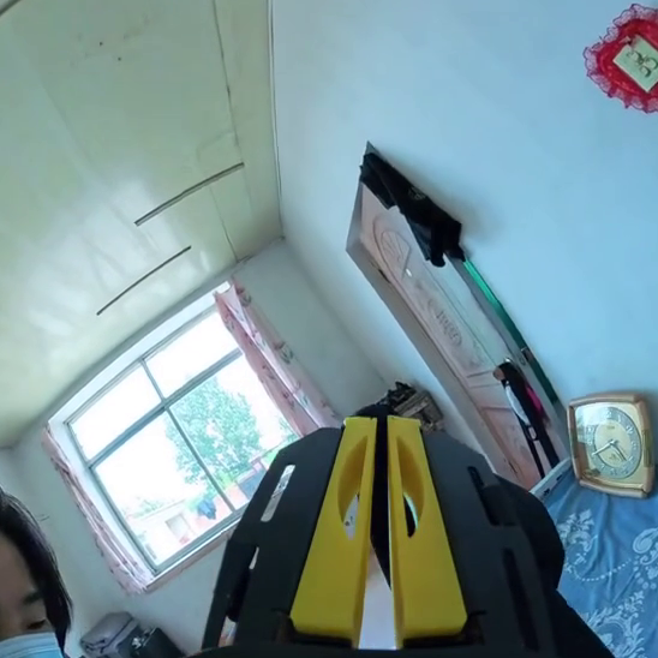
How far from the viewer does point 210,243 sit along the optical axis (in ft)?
9.689

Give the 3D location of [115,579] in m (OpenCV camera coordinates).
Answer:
(-2.446, 2.409, 2.581)

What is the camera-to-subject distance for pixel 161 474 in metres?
3.136

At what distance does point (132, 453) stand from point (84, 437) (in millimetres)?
682

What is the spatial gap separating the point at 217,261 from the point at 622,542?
11.453 ft

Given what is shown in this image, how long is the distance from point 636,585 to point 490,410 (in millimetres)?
1377

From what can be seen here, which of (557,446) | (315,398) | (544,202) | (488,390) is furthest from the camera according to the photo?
(315,398)

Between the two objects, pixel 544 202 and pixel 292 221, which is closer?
pixel 544 202

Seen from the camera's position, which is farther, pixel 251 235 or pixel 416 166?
pixel 251 235

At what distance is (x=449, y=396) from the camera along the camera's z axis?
1979mm

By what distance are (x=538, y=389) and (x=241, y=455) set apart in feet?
9.398

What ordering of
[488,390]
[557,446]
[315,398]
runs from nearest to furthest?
1. [557,446]
2. [488,390]
3. [315,398]

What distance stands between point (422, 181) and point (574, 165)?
2.095 feet

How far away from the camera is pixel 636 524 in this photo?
54.2 centimetres

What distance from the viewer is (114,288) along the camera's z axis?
2.624m

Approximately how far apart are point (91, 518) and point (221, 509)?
1.463 m

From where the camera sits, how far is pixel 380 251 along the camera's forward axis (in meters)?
1.976

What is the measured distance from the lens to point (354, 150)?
152.8cm

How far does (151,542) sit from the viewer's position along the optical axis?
2.913m

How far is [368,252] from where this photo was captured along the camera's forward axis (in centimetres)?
218.5

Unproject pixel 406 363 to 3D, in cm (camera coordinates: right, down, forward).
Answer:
(54.3, 22.9, 234.8)

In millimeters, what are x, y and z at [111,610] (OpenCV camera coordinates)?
(-2632, 2809, 2466)

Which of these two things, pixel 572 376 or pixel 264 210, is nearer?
pixel 572 376
